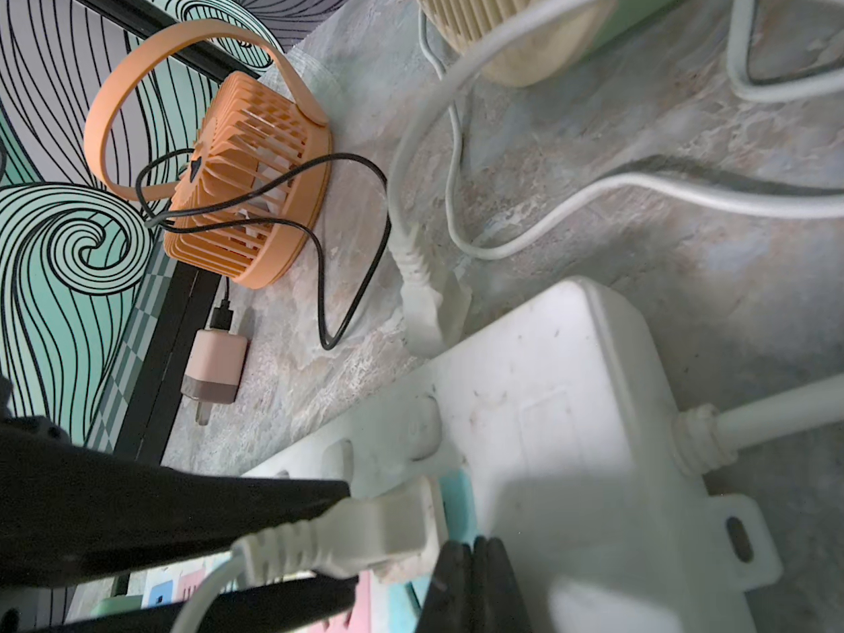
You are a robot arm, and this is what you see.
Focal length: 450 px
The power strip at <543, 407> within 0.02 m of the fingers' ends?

no

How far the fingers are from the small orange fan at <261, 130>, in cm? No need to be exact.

About 28 cm from the small orange fan at <261, 130>.

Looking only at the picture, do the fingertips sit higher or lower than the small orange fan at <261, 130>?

In the picture, the fingertips appear lower than the small orange fan at <261, 130>.

